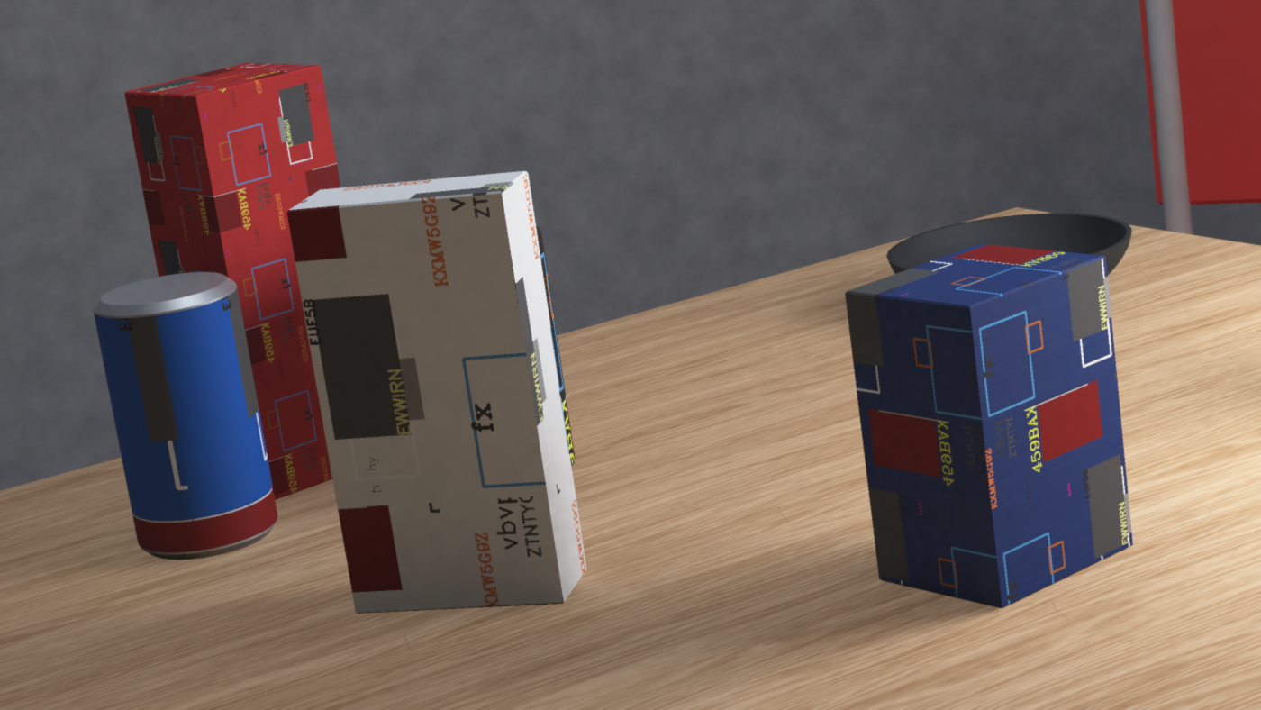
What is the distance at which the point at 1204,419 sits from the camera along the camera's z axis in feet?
4.045

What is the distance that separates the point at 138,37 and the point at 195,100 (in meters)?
3.003

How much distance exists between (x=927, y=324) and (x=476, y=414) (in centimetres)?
19.3

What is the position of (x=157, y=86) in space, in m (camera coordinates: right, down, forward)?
(-0.231, -0.131, 1.310)

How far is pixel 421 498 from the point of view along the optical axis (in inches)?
43.71

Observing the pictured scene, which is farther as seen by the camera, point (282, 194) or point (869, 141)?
point (869, 141)

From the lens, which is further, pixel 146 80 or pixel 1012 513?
pixel 146 80

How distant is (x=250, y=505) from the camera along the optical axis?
1.239 meters

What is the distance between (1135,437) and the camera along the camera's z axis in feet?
4.006

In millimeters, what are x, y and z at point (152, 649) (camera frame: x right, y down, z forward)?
(-200, 123, 1125)

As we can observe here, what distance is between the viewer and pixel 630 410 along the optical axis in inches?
54.35

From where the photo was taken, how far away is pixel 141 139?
1.305 metres

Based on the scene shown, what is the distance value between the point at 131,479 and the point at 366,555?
16.8cm

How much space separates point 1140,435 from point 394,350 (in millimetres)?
354

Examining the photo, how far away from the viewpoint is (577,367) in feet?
4.856

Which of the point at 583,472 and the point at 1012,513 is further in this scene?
the point at 583,472

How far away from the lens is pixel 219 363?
122.0 cm
